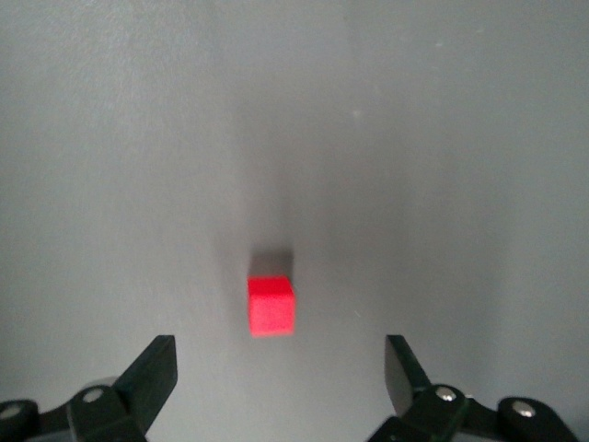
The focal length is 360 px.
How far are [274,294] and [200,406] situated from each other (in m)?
0.15

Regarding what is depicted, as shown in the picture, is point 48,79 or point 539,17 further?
point 539,17

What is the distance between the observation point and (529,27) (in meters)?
0.29

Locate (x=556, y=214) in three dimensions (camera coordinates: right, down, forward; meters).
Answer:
(0.266, -0.008, 0.361)

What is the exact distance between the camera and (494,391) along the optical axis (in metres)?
0.43

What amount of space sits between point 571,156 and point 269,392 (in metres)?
0.38

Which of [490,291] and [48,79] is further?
[490,291]

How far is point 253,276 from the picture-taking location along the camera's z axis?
1.022 feet

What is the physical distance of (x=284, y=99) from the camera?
10.61 inches

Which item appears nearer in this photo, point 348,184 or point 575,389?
point 348,184

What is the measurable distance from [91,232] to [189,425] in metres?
0.21

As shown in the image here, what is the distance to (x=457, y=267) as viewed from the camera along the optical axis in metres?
0.36

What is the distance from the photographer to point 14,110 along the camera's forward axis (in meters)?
0.23

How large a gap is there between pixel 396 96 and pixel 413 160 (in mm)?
57

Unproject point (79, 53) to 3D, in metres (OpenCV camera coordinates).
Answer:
(-0.143, -0.111, 0.232)

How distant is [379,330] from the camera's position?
1.180ft

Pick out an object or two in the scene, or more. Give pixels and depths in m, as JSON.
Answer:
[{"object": "red cube", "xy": [272, 306], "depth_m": 0.287}]

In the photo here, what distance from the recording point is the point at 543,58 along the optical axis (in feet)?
0.99
